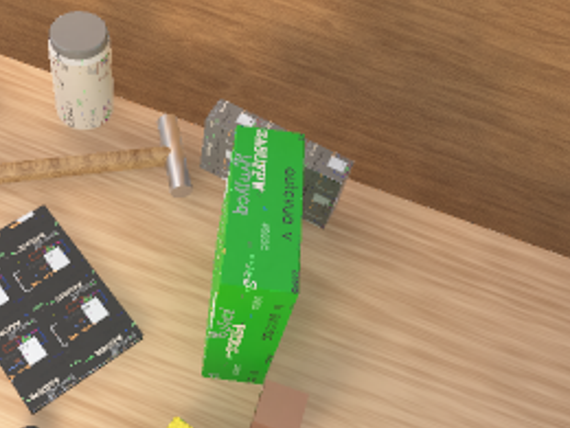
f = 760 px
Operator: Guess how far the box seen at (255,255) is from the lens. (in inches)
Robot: about 25.2 in
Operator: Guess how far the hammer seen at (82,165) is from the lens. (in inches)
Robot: about 35.0 in
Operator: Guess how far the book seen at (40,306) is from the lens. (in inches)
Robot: about 31.6 in
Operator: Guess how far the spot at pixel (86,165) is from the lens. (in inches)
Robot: about 35.1 in
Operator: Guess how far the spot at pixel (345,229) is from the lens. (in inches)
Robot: about 36.7 in
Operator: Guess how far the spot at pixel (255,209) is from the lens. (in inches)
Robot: about 26.2 in
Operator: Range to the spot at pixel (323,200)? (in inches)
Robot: about 34.7 in
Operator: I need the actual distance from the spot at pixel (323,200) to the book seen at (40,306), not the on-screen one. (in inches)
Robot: about 13.3 in
